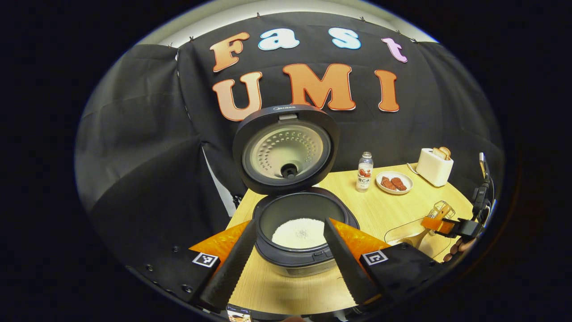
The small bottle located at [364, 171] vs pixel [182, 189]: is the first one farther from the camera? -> no
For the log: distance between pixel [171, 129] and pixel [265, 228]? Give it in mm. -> Estimated: 782 mm.
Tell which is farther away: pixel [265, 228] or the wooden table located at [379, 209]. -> It's the wooden table located at [379, 209].
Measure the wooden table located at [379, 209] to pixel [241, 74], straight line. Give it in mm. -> Roughly 996 mm.
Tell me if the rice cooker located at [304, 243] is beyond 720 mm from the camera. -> no
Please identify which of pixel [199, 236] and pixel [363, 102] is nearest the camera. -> Going with pixel [363, 102].
